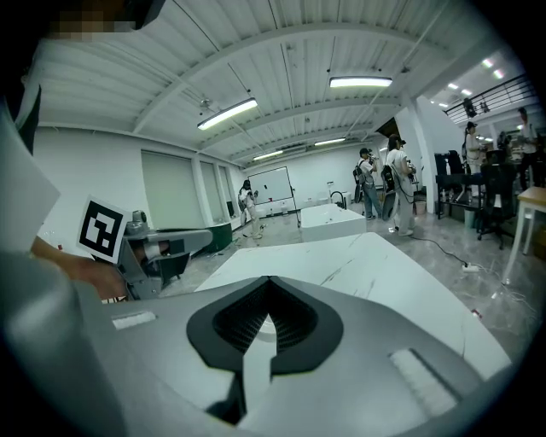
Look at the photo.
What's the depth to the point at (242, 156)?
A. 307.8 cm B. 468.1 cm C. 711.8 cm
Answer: B.
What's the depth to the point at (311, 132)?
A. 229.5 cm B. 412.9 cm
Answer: B.
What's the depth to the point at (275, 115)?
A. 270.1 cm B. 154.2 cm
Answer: A.
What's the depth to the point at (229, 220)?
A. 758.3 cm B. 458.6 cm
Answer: B.
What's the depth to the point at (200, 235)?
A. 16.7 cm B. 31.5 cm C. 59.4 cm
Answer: A.
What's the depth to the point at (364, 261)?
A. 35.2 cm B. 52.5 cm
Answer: A.
